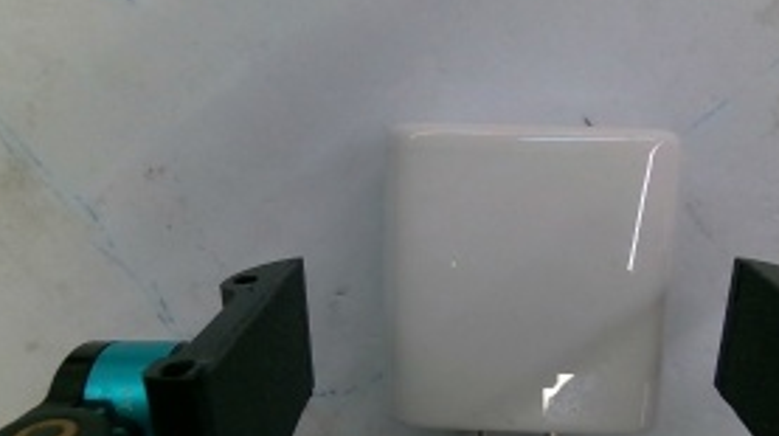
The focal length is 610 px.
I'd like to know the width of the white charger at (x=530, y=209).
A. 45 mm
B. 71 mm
A. 45 mm
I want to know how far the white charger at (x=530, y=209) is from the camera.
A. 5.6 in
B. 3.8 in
B. 3.8 in
